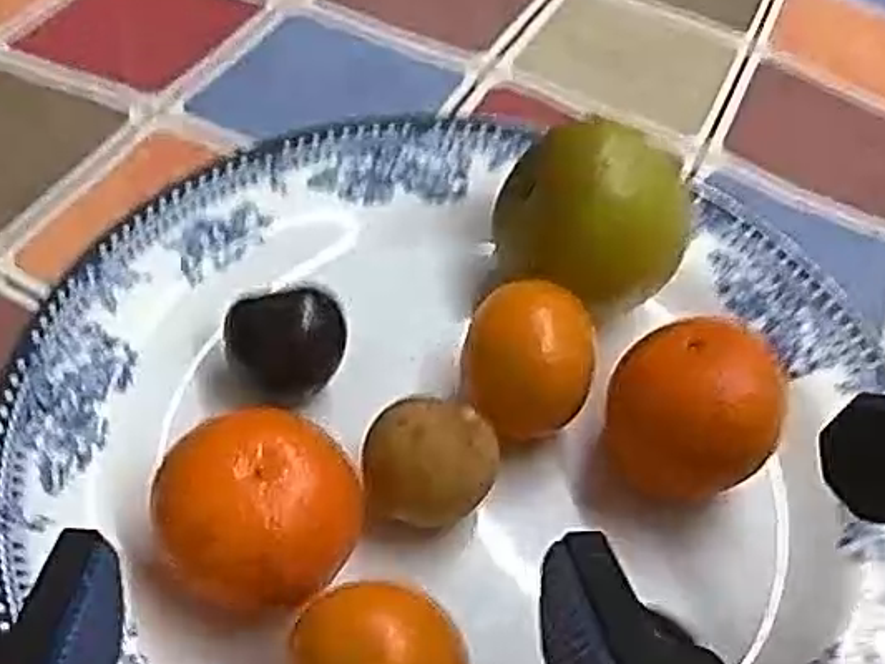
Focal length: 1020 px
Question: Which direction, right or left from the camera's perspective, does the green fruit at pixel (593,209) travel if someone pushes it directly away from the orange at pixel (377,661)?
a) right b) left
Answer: a

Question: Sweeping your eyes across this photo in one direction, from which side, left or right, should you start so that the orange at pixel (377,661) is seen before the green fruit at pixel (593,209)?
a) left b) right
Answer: a

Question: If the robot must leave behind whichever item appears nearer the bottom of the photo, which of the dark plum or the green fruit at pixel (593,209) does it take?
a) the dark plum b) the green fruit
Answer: b

